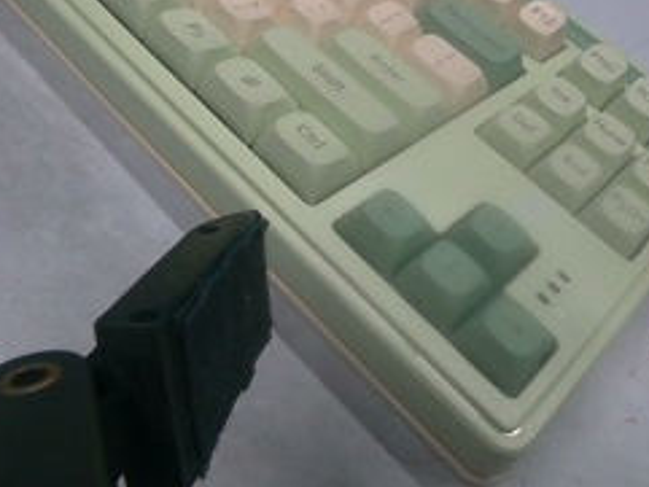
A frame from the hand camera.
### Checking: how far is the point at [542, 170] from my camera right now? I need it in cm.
15.9 cm

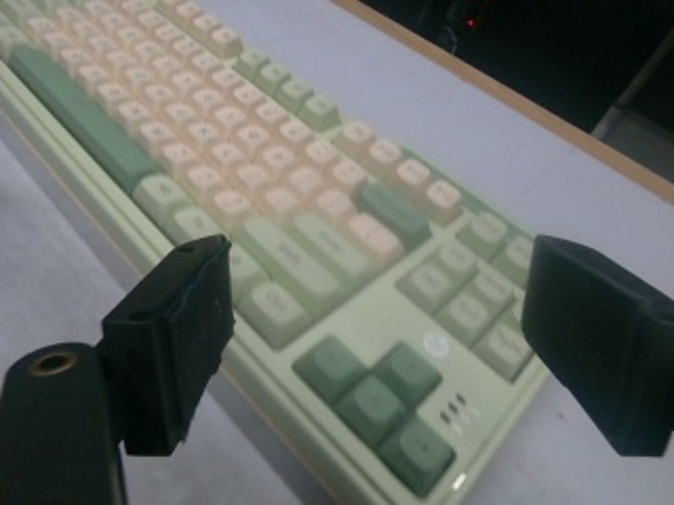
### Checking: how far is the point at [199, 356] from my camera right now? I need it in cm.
8.3 cm

